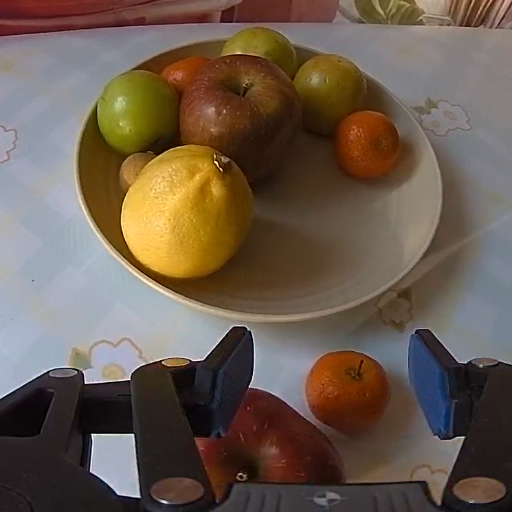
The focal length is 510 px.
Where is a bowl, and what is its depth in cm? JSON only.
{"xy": [328, 244], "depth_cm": 26.3}
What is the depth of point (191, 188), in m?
0.191
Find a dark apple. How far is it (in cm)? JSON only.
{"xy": [240, 107], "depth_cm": 22.8}
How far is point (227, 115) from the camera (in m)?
0.227
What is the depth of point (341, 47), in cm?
38.8
